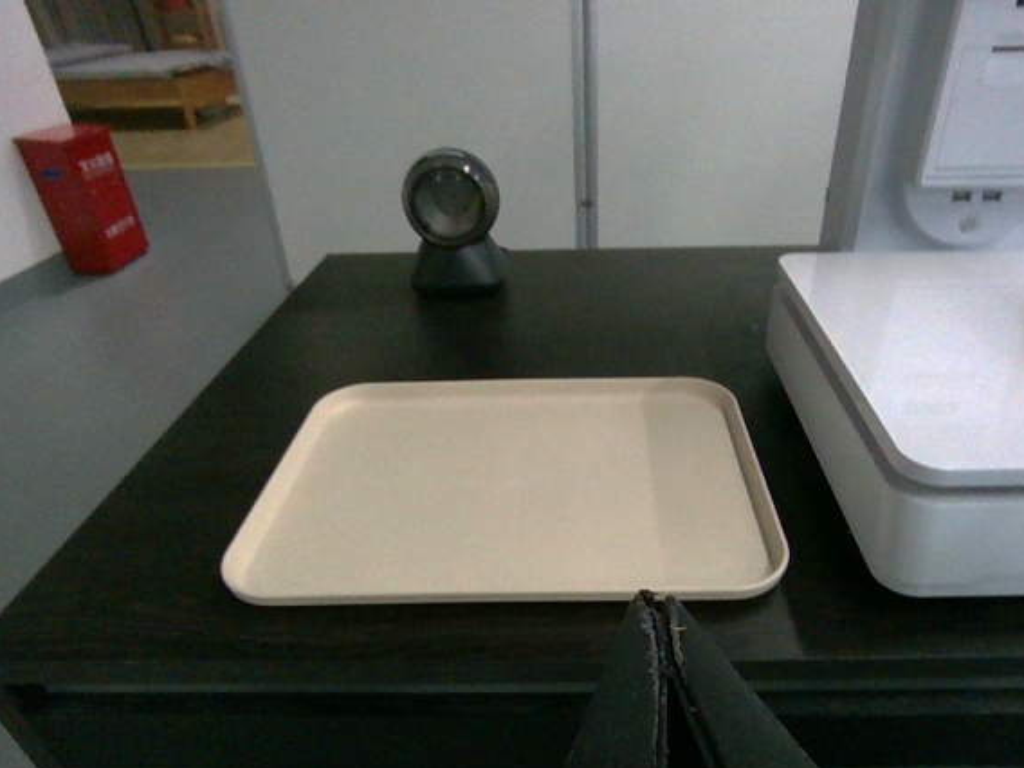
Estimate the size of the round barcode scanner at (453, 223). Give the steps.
Real span ≈ 13.7 cm
Edge pixels: (445, 148), (461, 297)
Span in pixels = √((461 - 445)² + (297 - 148)²) = 150 px
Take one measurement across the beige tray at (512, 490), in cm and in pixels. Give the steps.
Real span ≈ 30.8 cm
Edge pixels: (263, 493), (766, 487)
Span in pixels = √((766 - 263)² + (493 - 487)²) = 503 px
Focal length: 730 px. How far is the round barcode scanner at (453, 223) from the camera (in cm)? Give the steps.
Depth = focal length × real span / span in pixels = 730 × 13.7 / 150 = 66.7 cm
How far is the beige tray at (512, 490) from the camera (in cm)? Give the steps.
Depth = focal length × real span / span in pixels = 730 × 30.8 / 503 = 44.7 cm
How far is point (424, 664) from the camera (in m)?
0.353
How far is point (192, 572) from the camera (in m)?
0.406
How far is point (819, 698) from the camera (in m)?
0.354
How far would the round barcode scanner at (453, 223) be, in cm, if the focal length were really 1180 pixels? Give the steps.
Depth = focal length × real span / span in pixels = 1180 × 13.7 / 150 = 107.8 cm
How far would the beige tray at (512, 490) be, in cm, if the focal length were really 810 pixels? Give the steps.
Depth = focal length × real span / span in pixels = 810 × 30.8 / 503 = 49.6 cm
